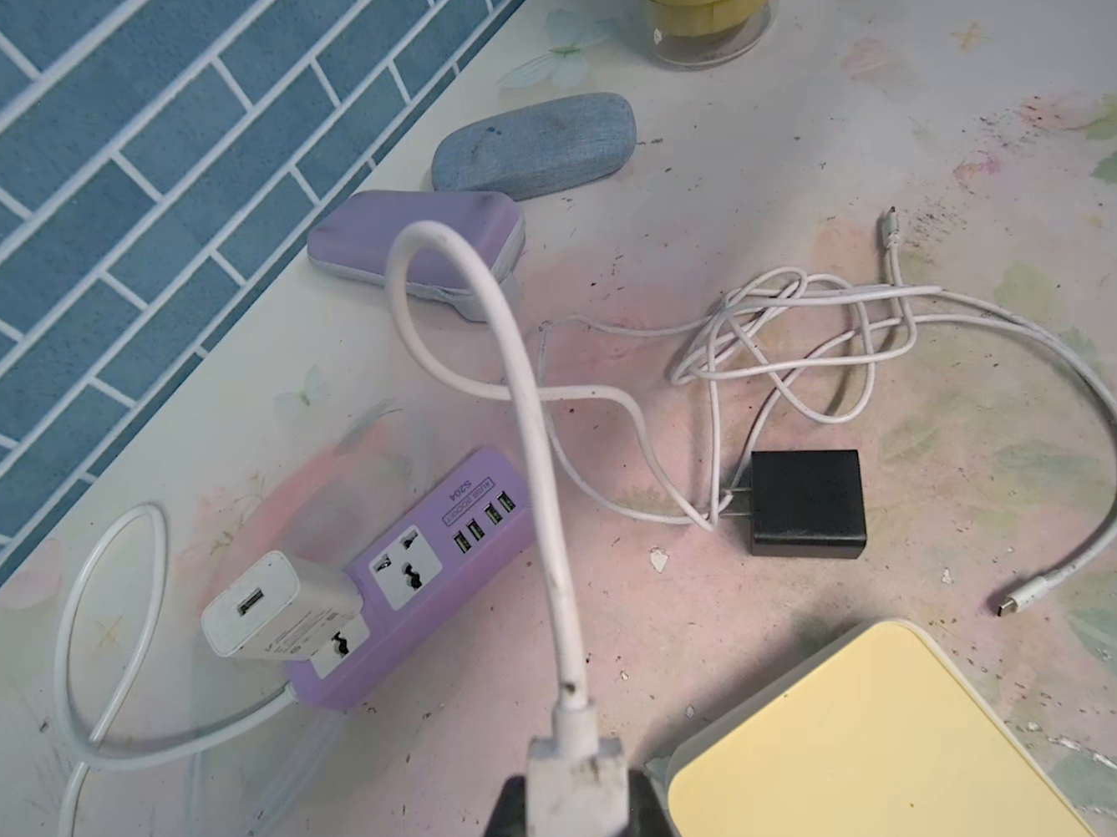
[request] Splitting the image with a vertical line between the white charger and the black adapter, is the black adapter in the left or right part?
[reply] right
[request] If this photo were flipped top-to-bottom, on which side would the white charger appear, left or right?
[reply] left
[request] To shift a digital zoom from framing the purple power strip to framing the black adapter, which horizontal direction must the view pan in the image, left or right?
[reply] right
